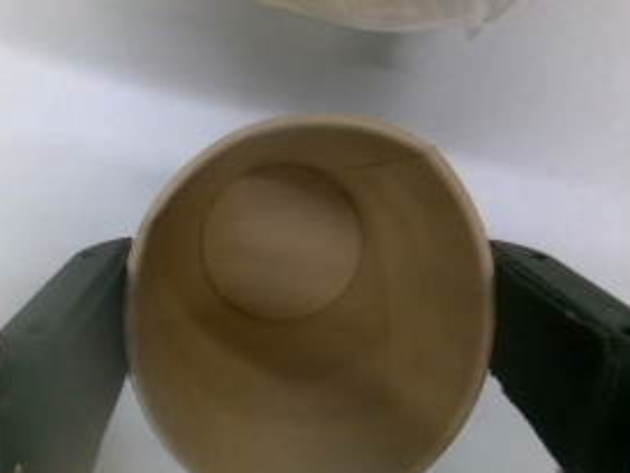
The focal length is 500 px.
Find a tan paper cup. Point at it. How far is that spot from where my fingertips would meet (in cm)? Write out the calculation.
Where the fingertips would meet: pixel (299, 268), depth ≈ 11.2 cm
Tan paper cup: pixel (310, 308), depth ≈ 16.8 cm
Forward = object depth - fingertip depth = 16.8 - 11.2 = 5.6 cm
Right of the fingertips ≈ 0.8 cm
Down from the fingertips ≈ 1.6 cm
Distance = √(forward² + right² + down²) = √(5.6² + 0.8² + 1.6²) = 5.9 cm
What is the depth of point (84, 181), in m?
0.216
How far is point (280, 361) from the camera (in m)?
0.140
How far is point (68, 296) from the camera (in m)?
0.075
